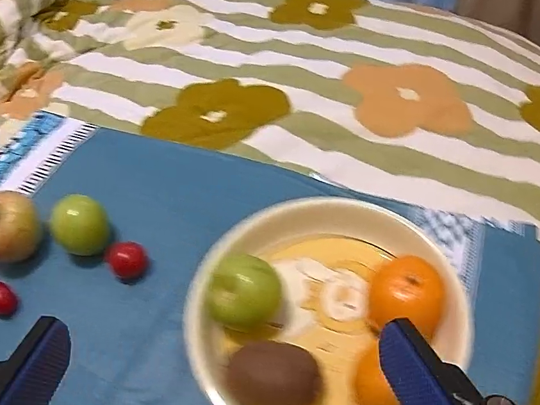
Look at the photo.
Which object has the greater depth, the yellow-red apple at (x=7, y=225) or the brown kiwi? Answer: yellow-red apple
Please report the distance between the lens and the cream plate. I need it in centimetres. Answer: 29.0
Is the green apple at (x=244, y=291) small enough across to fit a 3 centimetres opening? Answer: No
